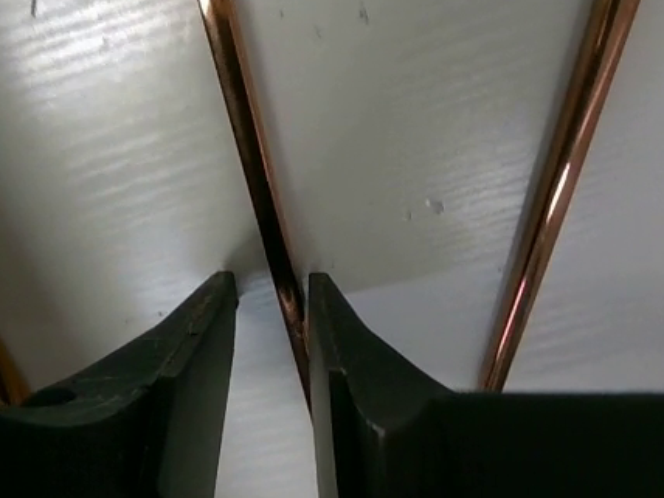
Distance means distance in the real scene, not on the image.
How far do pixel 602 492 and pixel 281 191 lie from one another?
112 millimetres

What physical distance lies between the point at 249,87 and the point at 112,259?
55mm

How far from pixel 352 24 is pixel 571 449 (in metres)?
0.104

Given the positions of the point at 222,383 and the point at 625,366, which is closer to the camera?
the point at 222,383

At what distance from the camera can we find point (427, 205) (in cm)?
14.1

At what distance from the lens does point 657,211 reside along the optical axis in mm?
144

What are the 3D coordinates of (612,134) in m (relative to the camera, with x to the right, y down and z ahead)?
(0.061, -0.025, 0.135)

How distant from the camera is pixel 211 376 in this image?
11.5cm

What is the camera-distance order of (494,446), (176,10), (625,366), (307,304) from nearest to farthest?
(494,446)
(176,10)
(307,304)
(625,366)

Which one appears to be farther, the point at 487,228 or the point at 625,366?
the point at 625,366

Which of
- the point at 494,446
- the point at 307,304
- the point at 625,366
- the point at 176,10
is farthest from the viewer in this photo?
the point at 625,366

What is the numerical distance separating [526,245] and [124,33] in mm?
102

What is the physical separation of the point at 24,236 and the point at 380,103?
8.9 centimetres

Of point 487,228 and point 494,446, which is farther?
point 487,228

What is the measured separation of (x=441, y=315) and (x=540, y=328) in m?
0.026

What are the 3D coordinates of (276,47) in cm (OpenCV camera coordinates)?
(-1.1, -4.2, 12.2)

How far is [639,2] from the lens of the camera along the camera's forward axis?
0.122m

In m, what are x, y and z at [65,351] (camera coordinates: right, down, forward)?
(-0.070, 0.027, 0.157)

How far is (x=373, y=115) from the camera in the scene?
130 mm

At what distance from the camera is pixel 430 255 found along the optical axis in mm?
147

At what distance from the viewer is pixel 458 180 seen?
13.9cm

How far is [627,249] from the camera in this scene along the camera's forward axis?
0.488 ft

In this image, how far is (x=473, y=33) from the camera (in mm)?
123
